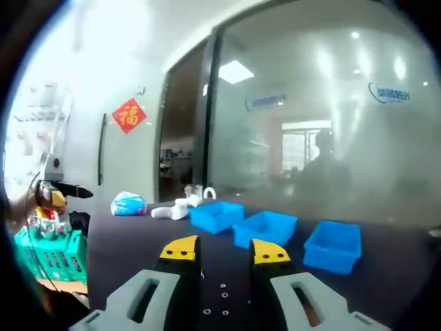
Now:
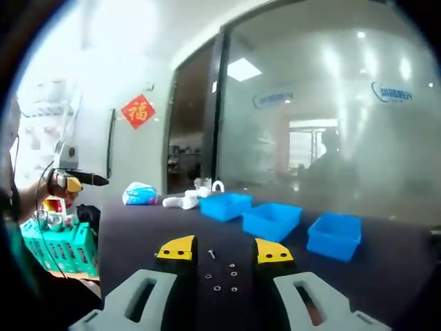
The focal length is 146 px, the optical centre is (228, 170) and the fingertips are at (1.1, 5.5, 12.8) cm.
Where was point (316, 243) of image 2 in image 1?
[313, 257]
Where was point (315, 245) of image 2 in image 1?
[312, 260]
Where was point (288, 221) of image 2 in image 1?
[283, 231]
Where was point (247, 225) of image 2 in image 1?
[240, 239]
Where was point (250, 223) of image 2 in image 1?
[242, 236]
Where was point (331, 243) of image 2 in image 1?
[329, 258]
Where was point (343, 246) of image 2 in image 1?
[342, 260]
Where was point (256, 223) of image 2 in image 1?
[249, 236]
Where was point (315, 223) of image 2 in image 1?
[312, 235]
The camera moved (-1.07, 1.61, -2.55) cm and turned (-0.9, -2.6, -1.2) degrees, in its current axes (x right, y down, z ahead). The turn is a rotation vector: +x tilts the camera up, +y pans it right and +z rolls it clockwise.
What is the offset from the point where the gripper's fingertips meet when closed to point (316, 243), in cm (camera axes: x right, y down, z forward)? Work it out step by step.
Match in image 1: (313, 257)
Lens distortion: too large to triangulate
Depth ≈ 23.3 cm
Right of the camera ≈ 18.0 cm
Down from the camera ≈ 14.9 cm
Offset = (right, down, depth) − fingertips = (18.0, 14.9, 23.3) − (1.1, 5.5, 12.8) = (16.9, 9.4, 10.5) cm
Would closing now pinch that exact spot? no
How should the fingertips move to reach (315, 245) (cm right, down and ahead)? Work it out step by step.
Match in image 1: (312, 260)
Lens distortion: too large to triangulate
Depth ≈ 23.5 cm
Right of the camera ≈ 17.9 cm
Down from the camera ≈ 15.6 cm
Offset = (right, down, depth) − fingertips = (17.9, 15.6, 23.5) − (1.1, 5.5, 12.8) = (16.8, 10.1, 10.7) cm
Would closing now pinch that exact spot? no
